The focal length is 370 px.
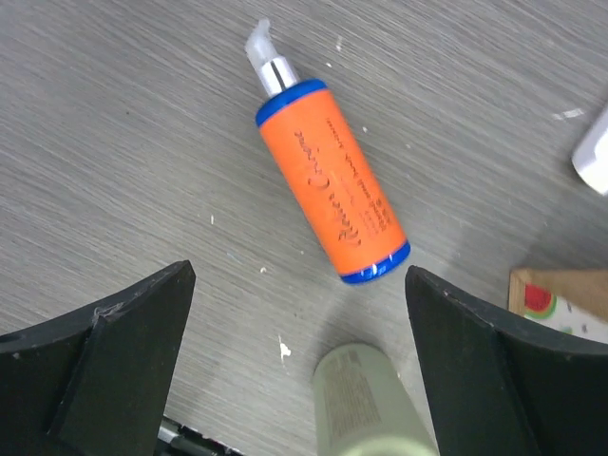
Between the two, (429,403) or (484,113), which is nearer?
(429,403)

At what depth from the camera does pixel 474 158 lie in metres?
0.289

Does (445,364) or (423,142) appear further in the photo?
(423,142)

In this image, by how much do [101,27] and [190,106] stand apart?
8.9 cm

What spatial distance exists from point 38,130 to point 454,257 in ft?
1.123

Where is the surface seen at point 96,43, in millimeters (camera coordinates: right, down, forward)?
(-158, -142, 280)

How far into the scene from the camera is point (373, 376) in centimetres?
24.8

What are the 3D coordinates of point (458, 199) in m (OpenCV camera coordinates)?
(0.121, -0.024, 0.293)

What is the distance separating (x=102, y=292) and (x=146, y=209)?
78 millimetres

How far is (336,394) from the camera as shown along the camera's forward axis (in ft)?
0.784

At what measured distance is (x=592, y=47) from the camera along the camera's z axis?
0.280 m

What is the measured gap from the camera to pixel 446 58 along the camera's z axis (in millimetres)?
281

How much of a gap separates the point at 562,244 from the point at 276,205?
23.1cm

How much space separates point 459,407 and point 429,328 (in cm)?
2.7

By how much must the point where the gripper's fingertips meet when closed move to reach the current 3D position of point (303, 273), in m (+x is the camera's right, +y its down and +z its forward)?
(0.001, 0.018, 0.149)

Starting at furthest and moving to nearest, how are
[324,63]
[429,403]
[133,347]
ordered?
[324,63], [429,403], [133,347]

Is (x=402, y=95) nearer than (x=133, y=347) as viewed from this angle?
No

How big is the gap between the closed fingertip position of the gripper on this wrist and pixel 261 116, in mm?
132

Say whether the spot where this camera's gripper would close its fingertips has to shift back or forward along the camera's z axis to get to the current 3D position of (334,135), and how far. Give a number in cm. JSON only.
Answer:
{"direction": "forward", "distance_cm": 8.5}

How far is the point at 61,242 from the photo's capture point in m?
0.296

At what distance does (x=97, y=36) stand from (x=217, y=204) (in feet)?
0.510

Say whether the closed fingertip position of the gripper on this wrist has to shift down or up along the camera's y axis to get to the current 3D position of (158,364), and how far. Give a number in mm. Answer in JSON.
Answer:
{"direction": "down", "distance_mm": 25}

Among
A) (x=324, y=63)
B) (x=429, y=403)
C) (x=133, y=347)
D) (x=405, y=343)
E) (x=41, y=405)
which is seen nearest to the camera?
(x=41, y=405)

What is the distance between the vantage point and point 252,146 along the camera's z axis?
0.288m

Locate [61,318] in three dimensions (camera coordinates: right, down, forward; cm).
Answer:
(-5.9, 2.2, 9.0)

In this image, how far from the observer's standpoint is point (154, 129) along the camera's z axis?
0.287 metres

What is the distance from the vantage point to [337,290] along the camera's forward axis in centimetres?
30.0
